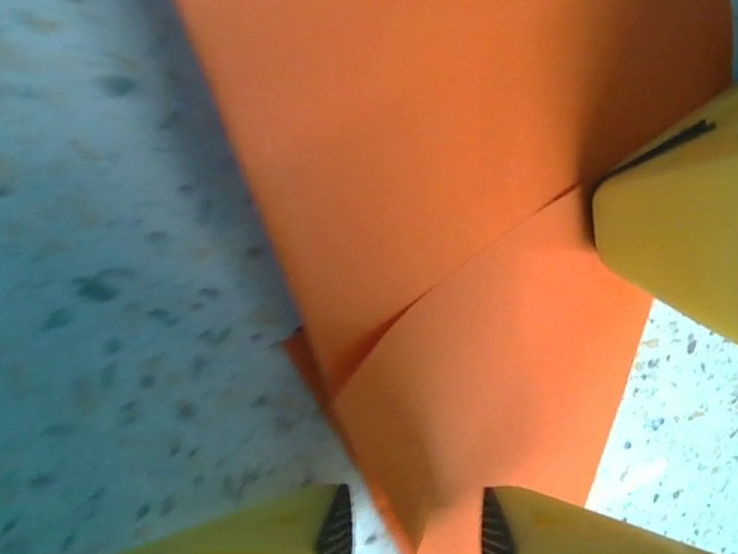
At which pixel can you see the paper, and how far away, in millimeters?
[439,134], 90 millimeters

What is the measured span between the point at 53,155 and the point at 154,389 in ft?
0.11

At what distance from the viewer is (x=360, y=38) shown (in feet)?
0.27

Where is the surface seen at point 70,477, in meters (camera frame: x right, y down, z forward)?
(-0.042, 0.028, 0.083)

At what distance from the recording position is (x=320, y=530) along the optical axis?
72 millimetres

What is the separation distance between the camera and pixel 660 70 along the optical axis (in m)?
0.10

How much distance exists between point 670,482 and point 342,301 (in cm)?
9.3

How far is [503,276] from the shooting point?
99mm

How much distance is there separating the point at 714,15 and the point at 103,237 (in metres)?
0.11

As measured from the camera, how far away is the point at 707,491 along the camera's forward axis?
133mm

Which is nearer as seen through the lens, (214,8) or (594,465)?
(214,8)

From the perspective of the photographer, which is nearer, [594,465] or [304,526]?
[304,526]

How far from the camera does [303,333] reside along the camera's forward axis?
0.298 ft

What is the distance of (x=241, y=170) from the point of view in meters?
0.08

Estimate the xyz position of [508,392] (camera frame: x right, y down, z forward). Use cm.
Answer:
(2.5, 2.1, 10.4)

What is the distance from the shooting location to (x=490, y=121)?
93 mm

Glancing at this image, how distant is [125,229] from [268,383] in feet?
0.10

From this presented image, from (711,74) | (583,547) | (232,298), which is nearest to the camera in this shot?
(583,547)
